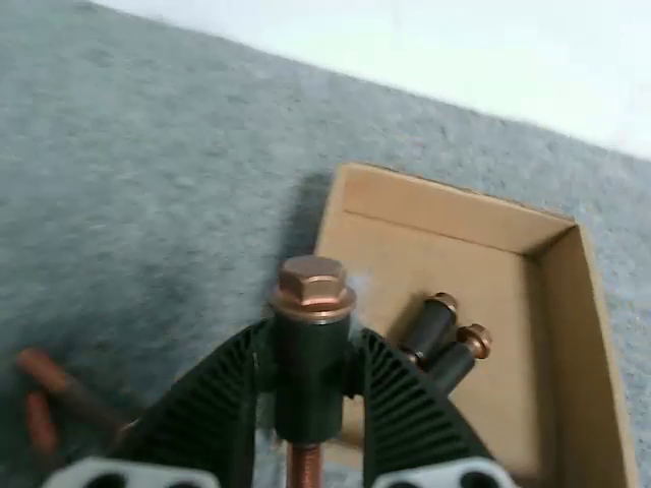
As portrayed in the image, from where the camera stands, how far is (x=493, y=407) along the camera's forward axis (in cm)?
24.1

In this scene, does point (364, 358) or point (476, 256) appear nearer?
point (364, 358)

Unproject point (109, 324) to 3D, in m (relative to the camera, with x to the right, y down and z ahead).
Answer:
(-0.112, 0.040, 0.227)

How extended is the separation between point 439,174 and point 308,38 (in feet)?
0.52

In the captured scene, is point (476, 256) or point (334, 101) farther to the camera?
point (334, 101)

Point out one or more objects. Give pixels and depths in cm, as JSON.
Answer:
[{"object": "cardboard box", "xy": [570, 306], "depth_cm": 26.5}]

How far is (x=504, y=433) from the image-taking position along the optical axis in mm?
235

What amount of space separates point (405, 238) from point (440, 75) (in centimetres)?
16.9

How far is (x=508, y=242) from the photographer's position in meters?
0.30

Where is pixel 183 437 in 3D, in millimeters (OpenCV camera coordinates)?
(-27, 34, 81)

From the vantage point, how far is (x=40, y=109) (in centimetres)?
30.1

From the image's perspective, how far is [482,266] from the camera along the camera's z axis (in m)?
0.30

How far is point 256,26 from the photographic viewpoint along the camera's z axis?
379 mm

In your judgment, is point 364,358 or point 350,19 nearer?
point 364,358

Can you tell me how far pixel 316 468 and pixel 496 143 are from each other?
0.32m

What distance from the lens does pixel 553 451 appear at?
235 millimetres

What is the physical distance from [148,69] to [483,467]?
0.36 m

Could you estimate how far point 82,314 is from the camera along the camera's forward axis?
227 millimetres
